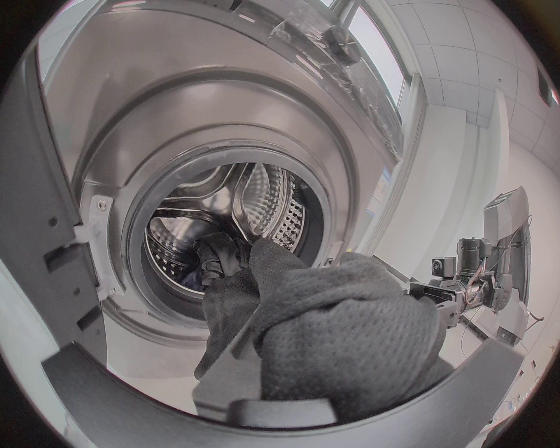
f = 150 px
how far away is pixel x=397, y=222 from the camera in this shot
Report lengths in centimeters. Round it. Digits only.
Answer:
194
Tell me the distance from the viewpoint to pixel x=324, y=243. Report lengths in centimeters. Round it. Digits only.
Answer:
27
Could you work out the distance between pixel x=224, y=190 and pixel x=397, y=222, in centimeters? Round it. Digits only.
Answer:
248
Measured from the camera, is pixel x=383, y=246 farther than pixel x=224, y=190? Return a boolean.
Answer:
True
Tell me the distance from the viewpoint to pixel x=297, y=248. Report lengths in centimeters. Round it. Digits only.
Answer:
33
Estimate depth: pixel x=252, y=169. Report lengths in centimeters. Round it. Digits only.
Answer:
43
